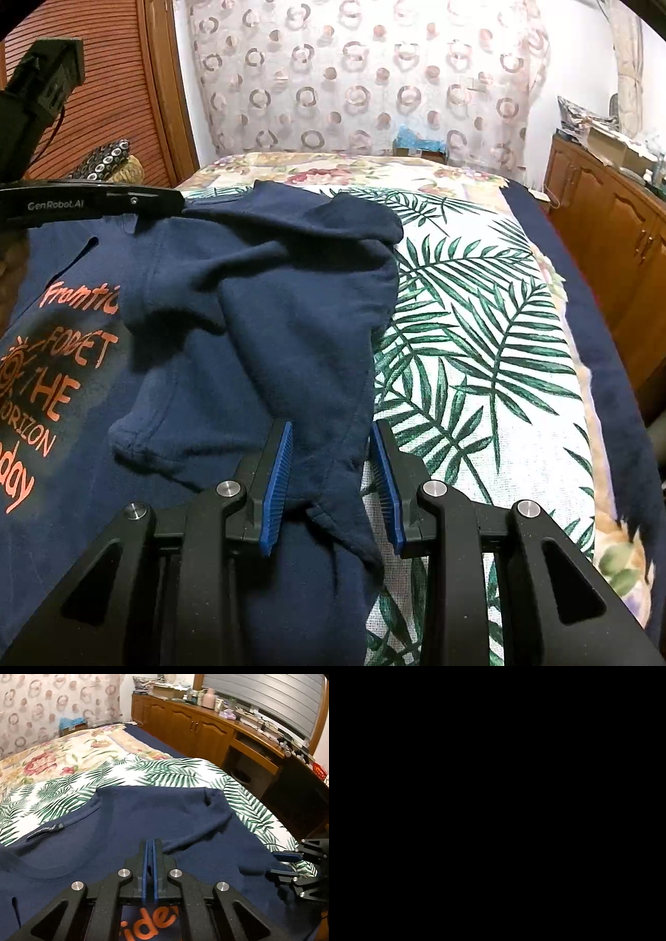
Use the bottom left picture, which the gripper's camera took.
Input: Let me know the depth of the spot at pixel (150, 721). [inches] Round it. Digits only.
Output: 65
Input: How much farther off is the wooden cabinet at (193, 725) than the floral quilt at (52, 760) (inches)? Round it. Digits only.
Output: 23
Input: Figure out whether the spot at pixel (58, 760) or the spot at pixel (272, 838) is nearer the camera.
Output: spot at pixel (272, 838)
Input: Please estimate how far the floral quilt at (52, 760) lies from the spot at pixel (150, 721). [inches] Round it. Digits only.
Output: 53
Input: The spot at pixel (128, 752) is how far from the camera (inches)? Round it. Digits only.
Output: 33
